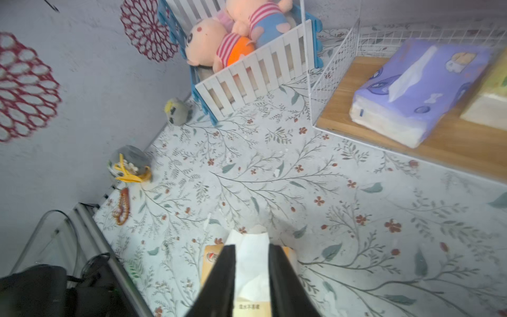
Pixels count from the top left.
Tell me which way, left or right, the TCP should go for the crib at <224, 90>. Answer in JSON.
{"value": "left"}
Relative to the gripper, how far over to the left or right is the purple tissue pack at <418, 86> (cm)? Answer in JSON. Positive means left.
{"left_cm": -23.1}
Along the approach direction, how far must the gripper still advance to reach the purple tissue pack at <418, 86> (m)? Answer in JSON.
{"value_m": 0.200}
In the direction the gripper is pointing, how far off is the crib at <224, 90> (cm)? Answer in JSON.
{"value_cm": 37.5}
